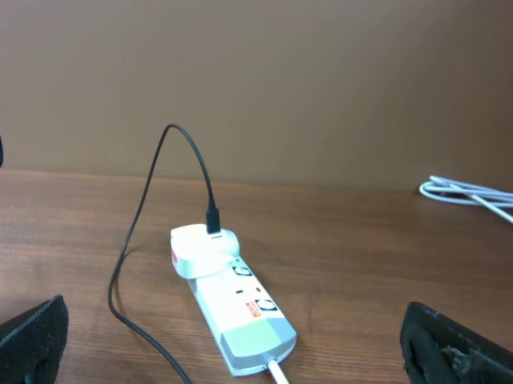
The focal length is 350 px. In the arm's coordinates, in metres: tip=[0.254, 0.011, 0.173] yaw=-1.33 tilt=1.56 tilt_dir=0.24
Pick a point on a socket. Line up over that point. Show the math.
Socket: pixel (238, 299)
Going straight down, the gripper lands: below the image
Gap right in the image ≈ 0.011 m
Gap up in the image ≈ 0.184 m
Image right, in the arm's axes = (cos(yaw), sin(yaw)) = (cos(-1.33), sin(-1.33)) = (0.238, -0.971)
Image up, in the arm's axes = (-sin(yaw), cos(yaw)) = (0.971, 0.238)
Move = gap right × image right + gap up × image up = 0.011 × (0.238, -0.971) + 0.184 × (0.971, 0.238) = (0.181, 0.033) m
Target = tip + move = (0.254, 0.011) + (0.181, 0.033) = (0.435, 0.044) m
Distance to move = √(0.181² + 0.033²) = 0.184 m
Lined up already (within 0.02 m)? 0.184 ≥ 0.02, so no
